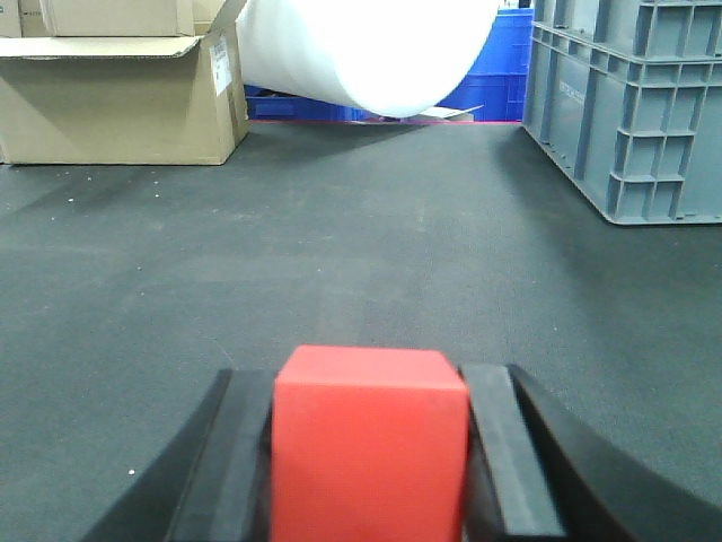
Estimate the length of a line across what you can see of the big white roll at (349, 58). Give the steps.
Actual size ≈ 53.1 cm
Edges: (241, 58), (474, 58)
Apparent size = 474 - 241 = 233 px
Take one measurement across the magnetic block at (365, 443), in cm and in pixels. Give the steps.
Actual size ≈ 3.1 cm
Edges: (272, 443), (466, 445)
Apparent size = √((466 - 272)² + (445 - 443)²) = 194 px
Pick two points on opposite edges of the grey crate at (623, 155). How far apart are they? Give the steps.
Actual size ≈ 22.4 cm
Edges: (623, 57), (623, 224)
Apparent size = 224 - 57 = 167 px
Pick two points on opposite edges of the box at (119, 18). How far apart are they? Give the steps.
Actual size ≈ 25.1 cm
Edges: (43, 18), (192, 18)
Apparent size = 192 - 43 = 149 px
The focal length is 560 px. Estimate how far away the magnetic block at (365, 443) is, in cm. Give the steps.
Depth = focal length · actual size / apparent size = 560 · 3.1 / 194 = 8.9 cm
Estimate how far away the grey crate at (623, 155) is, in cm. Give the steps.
Depth = focal length · actual size / apparent size = 560 · 22.4 / 167 = 75.1 cm
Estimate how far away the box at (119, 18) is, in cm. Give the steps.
Depth = focal length · actual size / apparent size = 560 · 25.1 / 149 = 94.3 cm
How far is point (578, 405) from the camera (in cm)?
48.4
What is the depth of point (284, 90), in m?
1.314
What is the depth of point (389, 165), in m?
1.071
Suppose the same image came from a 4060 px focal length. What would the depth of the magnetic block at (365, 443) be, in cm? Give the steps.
Depth = focal length · actual size / apparent size = 4060 · 3.1 / 194 = 64.9 cm
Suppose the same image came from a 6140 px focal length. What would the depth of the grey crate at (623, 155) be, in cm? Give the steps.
Depth = focal length · actual size / apparent size = 6140 · 22.4 / 167 = 823.6 cm
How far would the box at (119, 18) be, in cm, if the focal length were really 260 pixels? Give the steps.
Depth = focal length · actual size / apparent size = 260 · 25.1 / 149 = 43.8 cm
